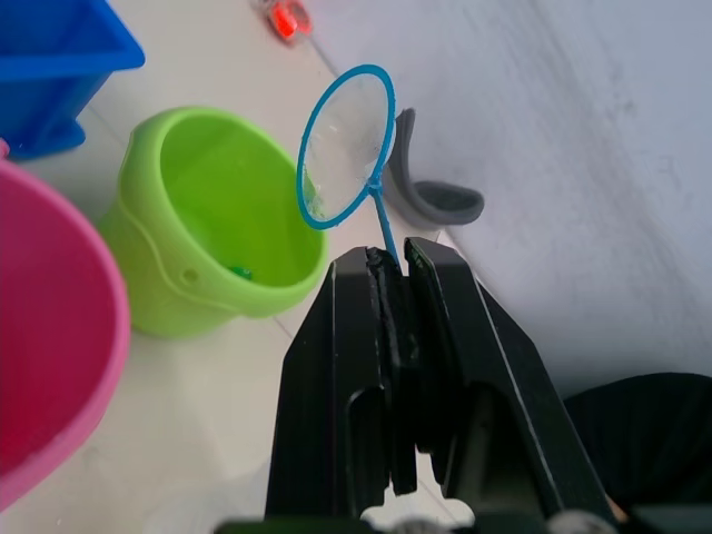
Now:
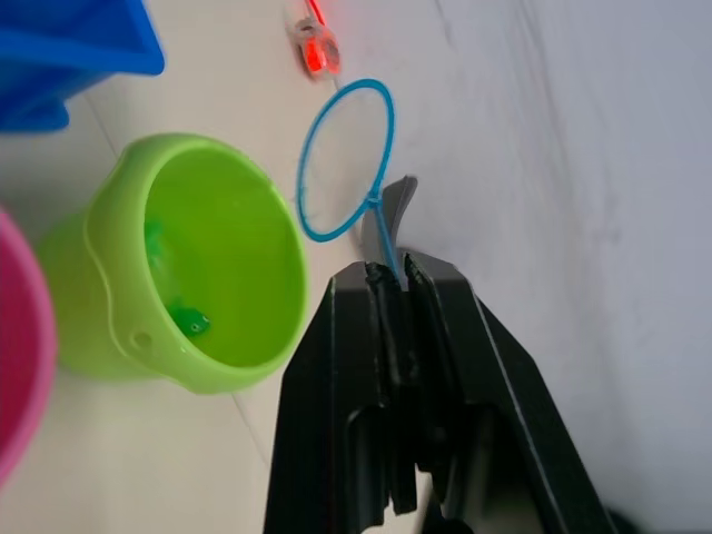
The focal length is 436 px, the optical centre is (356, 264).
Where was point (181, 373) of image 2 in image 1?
moved
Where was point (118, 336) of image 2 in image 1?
moved
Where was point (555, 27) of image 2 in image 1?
out of view
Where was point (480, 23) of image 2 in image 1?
out of view
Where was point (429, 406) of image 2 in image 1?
on the gripper
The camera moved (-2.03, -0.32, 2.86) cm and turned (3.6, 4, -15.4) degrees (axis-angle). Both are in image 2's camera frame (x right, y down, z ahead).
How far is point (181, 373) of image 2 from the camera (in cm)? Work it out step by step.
Match in image 1: it moved, so can't triangulate
Depth by eye ≈ 17.1 cm
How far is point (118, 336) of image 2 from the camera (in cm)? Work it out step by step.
Match in image 1: it moved, so can't triangulate
Depth by eye ≈ 16.7 cm
